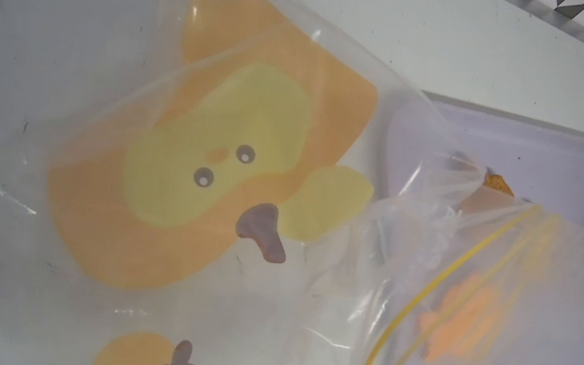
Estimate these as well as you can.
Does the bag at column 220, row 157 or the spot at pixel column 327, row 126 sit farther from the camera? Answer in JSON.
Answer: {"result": "spot at pixel column 327, row 126"}
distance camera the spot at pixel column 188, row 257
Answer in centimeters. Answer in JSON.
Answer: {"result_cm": 18.4}
